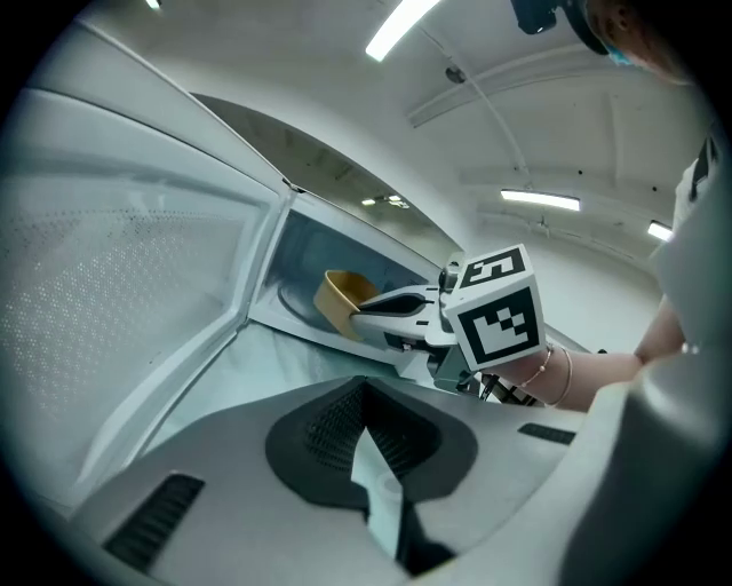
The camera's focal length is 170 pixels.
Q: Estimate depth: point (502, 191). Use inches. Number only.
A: 79.7
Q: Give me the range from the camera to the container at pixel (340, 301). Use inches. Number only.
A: 8.6
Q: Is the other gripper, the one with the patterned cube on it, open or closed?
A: Closed on a tan object
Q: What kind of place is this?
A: It is an indoor room with white walls and long bright ceiling lights.
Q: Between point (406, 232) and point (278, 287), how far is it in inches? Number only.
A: 172.2
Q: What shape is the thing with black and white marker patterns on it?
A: It is a cube.
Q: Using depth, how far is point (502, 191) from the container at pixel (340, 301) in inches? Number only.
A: 127.0
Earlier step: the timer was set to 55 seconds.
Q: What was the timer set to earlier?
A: 55 seconds
